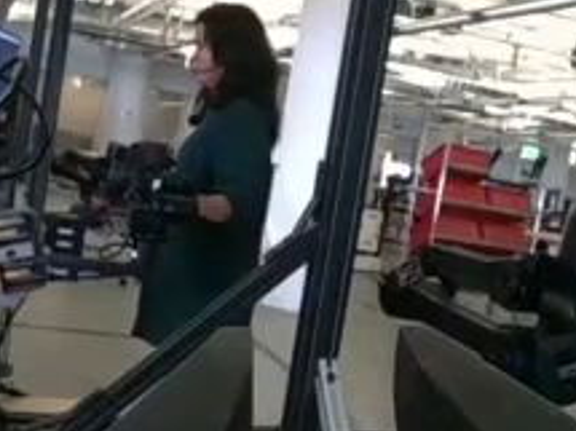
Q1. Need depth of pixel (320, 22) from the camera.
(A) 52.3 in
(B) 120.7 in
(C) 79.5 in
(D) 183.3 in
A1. D

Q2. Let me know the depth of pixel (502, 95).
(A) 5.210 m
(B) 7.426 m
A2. A

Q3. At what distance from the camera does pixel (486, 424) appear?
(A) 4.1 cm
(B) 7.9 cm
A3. B

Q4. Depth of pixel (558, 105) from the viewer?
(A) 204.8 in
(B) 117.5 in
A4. A

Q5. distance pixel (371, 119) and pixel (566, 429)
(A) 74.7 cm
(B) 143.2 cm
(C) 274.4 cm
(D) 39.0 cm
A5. A

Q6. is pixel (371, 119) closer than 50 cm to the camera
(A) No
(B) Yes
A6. A

